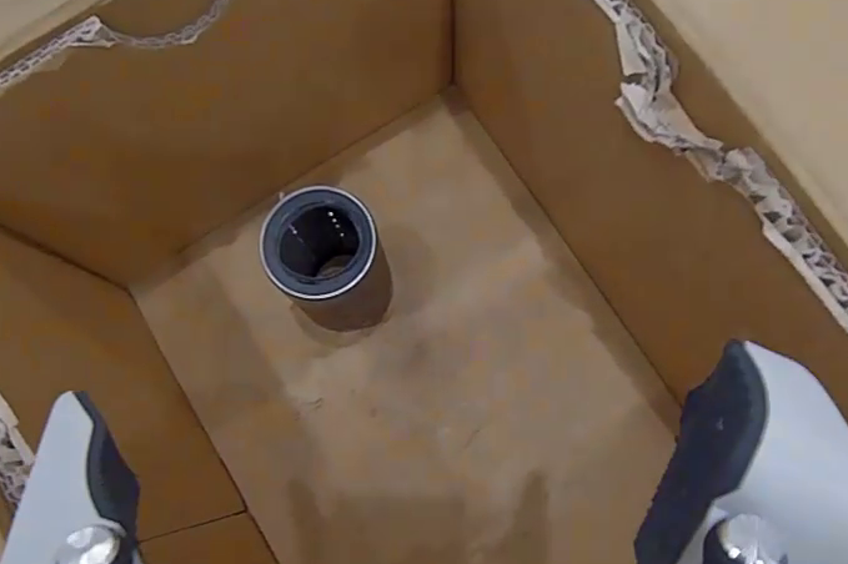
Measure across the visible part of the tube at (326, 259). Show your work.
Actual span ≈ 4.9 cm
Endpoints: (268, 276), (380, 245)
Apparent span = sqrt((380 - 268)^2 + (276 - 245)^2) = 116 px
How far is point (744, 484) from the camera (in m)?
0.082
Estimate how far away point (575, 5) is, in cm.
18.8
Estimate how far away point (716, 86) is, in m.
0.163
